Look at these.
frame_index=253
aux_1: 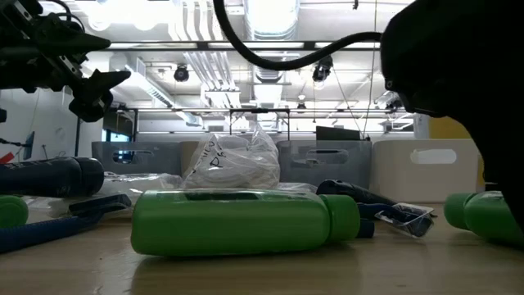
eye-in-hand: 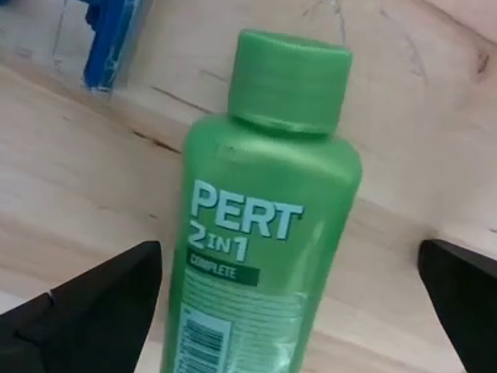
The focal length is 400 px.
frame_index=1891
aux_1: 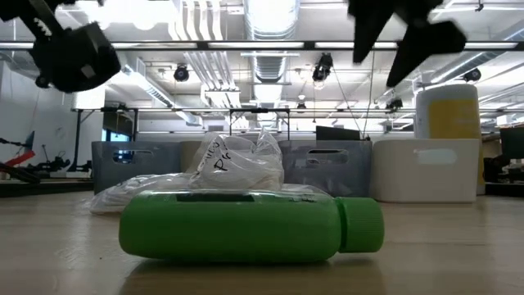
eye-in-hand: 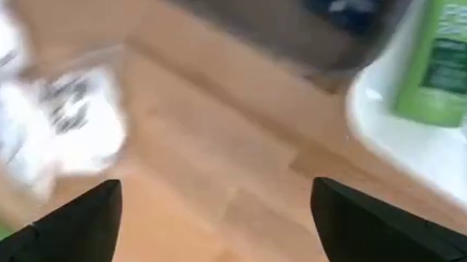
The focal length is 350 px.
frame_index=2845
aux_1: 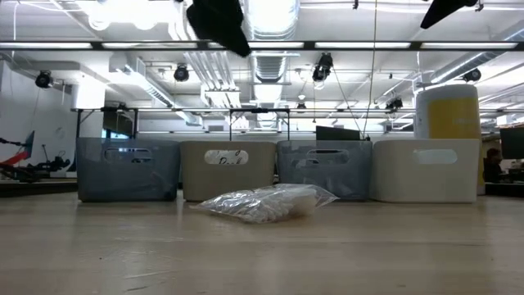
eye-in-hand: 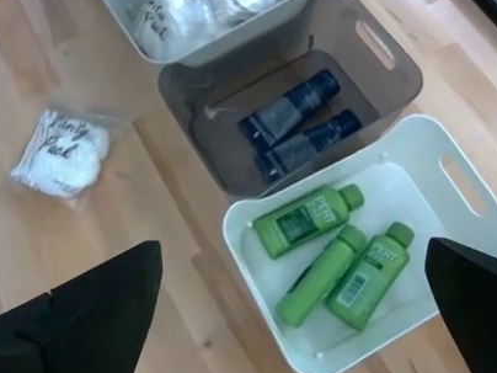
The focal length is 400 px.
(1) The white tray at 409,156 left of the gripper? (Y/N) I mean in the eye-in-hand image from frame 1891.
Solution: N.
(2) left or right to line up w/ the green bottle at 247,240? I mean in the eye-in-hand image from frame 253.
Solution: Left.
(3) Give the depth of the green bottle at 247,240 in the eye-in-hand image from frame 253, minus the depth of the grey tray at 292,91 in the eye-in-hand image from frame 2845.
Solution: -31.8 cm.
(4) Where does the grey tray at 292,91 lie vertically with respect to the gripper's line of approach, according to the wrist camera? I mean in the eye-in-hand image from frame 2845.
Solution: 1.1 cm up.
